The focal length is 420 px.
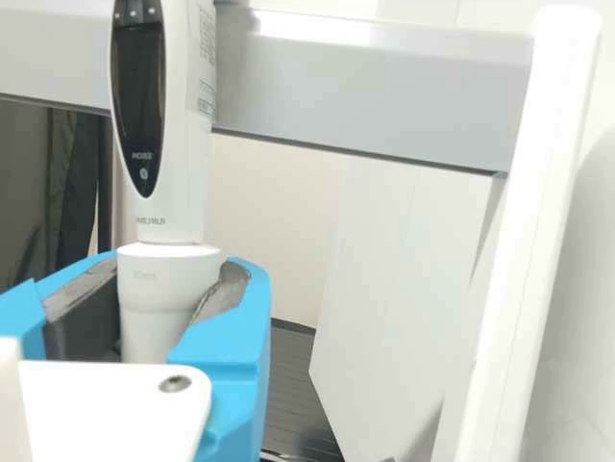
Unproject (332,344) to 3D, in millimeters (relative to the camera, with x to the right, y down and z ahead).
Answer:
(22, 120, 443)

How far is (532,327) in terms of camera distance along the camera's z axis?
145 millimetres

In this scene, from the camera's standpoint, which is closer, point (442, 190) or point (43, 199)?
point (442, 190)

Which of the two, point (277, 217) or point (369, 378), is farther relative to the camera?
point (277, 217)

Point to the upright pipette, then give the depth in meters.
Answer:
(182,207), 0.111 meters

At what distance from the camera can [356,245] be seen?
1.329ft

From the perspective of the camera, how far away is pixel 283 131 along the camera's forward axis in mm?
168

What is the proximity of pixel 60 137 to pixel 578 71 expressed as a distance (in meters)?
1.291

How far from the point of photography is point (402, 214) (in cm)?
32.6

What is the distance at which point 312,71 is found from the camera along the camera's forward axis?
0.535 feet

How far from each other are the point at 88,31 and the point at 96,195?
1.146 metres

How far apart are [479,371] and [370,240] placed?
23.1cm

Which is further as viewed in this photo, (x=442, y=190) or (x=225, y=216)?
(x=225, y=216)

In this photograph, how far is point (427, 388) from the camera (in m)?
0.273

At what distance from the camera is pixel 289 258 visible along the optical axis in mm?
1078

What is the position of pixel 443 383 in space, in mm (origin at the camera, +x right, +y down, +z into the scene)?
(80, 93, 257)

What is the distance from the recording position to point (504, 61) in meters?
0.151

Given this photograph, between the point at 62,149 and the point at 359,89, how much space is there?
4.088 ft
